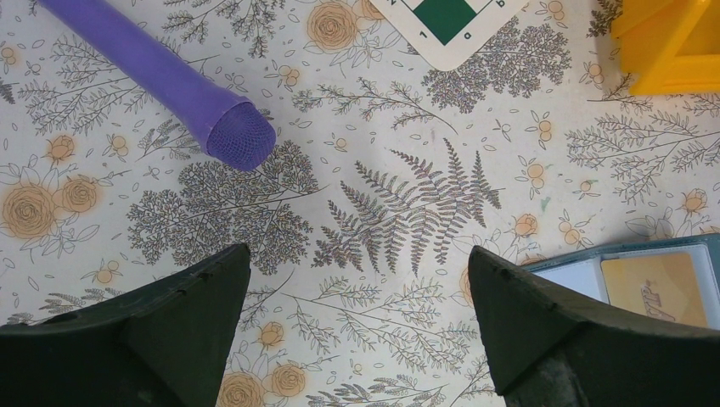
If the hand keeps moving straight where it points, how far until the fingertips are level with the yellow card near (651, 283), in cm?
4.8 cm
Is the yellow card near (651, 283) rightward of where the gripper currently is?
Yes
